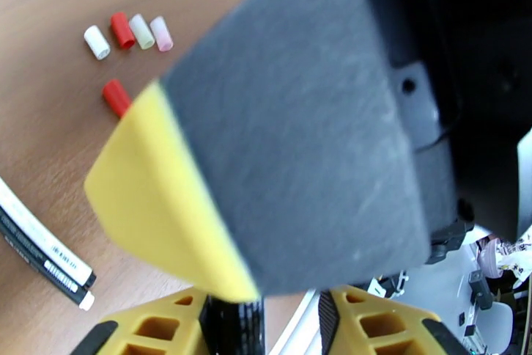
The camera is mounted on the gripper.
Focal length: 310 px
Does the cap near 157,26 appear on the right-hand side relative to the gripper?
no

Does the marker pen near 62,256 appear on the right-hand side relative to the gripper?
no

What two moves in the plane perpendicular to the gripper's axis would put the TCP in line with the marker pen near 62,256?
left: 14.9 centimetres / down: 6.2 centimetres

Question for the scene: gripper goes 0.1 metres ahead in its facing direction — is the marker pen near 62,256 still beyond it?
no

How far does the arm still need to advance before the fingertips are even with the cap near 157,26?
25.8 centimetres

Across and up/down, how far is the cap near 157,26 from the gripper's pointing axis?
left: 12.2 centimetres / up: 5.7 centimetres

